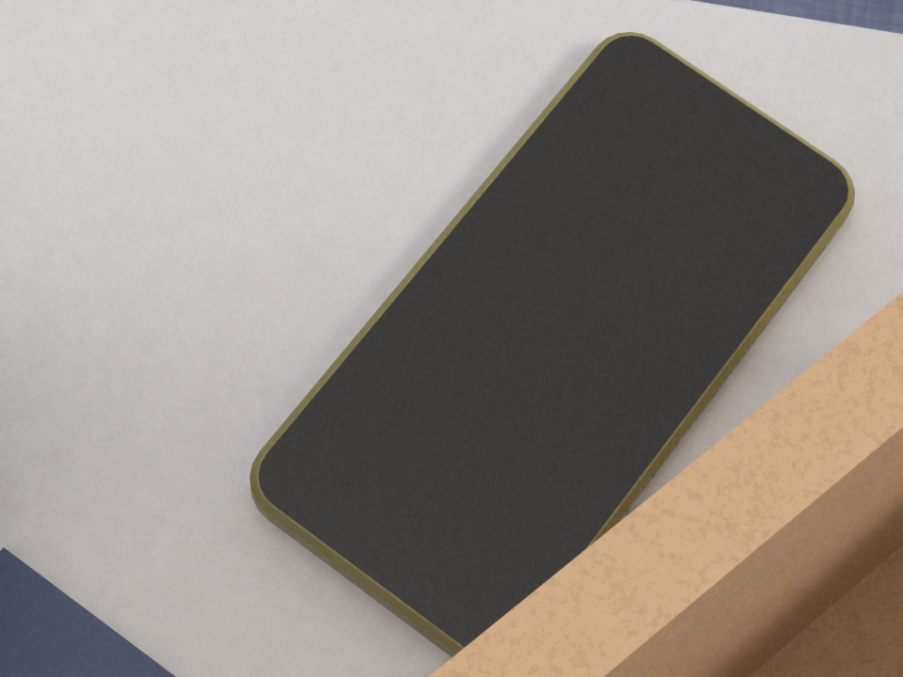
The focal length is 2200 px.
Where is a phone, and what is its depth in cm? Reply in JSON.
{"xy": [552, 342], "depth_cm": 50.5}
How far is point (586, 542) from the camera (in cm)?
48.8
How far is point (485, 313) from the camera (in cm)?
50.7
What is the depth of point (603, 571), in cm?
26.6
